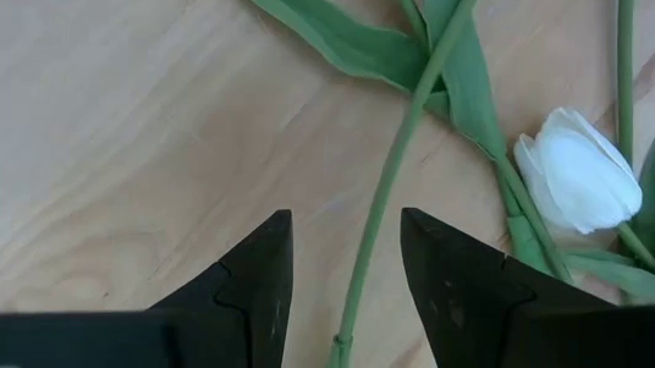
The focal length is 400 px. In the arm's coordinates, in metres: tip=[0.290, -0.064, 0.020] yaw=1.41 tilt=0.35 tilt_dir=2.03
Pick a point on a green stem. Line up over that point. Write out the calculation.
Green stem: pixel (384, 190)
Spot straight below the gripper: (317, 198)
Gap right in the image ≈ 0.022 m
Gap up in the image ≈ 0.003 m
Image right, in the arm's axes = (cos(yaw), sin(yaw)) = (cos(1.41), sin(1.41)) = (0.160, 0.987)
Image up, in the arm's axes = (-sin(yaw), cos(yaw)) = (-0.987, 0.160)
Move = gap right · image right + gap up · image up = 0.022 · (0.160, 0.987) + 0.003 · (-0.987, 0.160) = (0.001, 0.022) m
Target = tip + move = (0.290, -0.064) + (0.001, 0.022) = (0.291, -0.042) m
Length of the move = √(0.001² + 0.022²) = 0.022 m
Lined up to begin with (within 0.02 m)? 0.022 ≥ 0.02, so no
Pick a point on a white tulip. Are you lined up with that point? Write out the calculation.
White tulip: pixel (579, 174)
Spot straight below the gripper: (317, 198)
Gap right in the image ≈ 0.082 m
Gap up in the image ≈ 0.009 m
Image right, in the arm's axes = (cos(yaw), sin(yaw)) = (cos(1.41), sin(1.41)) = (0.160, 0.987)
Image up, in the arm's axes = (-sin(yaw), cos(yaw)) = (-0.987, 0.160)
Move = gap right · image right + gap up · image up = 0.082 · (0.160, 0.987) + 0.009 · (-0.987, 0.160) = (0.004, 0.082) m
Target = tip + move = (0.290, -0.064) + (0.004, 0.082) = (0.294, 0.018) m
Length of the move = √(0.004² + 0.082²) = 0.082 m
Lined up (within 0.02 m)? 0.082 ≥ 0.02, so no
